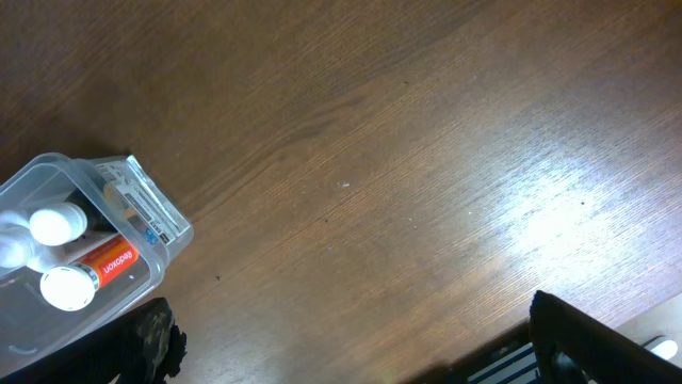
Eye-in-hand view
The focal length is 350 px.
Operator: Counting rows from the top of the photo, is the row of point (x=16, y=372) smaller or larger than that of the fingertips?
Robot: larger
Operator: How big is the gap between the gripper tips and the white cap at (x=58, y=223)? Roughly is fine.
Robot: 26 cm
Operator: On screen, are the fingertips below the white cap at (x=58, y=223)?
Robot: yes
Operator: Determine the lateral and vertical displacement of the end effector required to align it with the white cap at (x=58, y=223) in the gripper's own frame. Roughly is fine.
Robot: left by 21 cm, down by 6 cm
